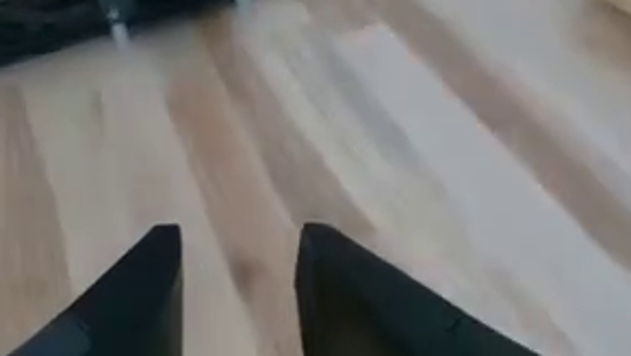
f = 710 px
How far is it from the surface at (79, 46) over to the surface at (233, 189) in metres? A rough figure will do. 0.23 m
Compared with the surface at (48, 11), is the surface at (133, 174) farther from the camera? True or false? false
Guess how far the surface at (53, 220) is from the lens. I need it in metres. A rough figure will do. 0.42 m
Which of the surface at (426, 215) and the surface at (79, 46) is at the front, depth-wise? the surface at (426, 215)
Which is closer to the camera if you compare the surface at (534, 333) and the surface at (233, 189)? the surface at (534, 333)
